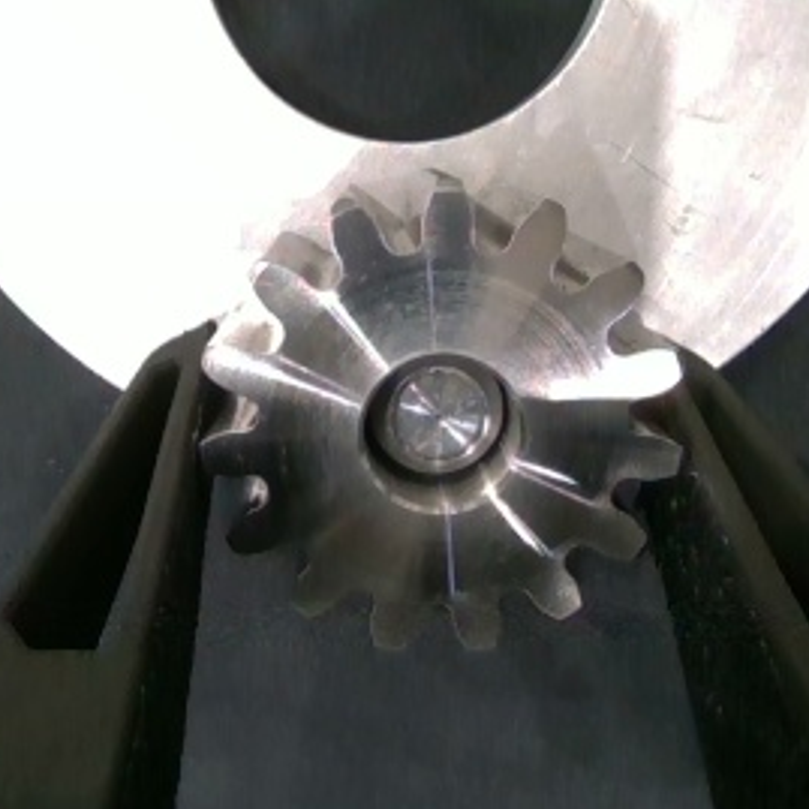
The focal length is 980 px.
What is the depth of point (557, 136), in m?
0.127
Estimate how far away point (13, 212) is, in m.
0.130
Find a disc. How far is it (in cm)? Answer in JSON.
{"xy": [121, 166], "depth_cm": 12.8}
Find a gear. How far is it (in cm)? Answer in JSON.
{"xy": [437, 377], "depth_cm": 10.1}
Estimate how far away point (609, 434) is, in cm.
10.0
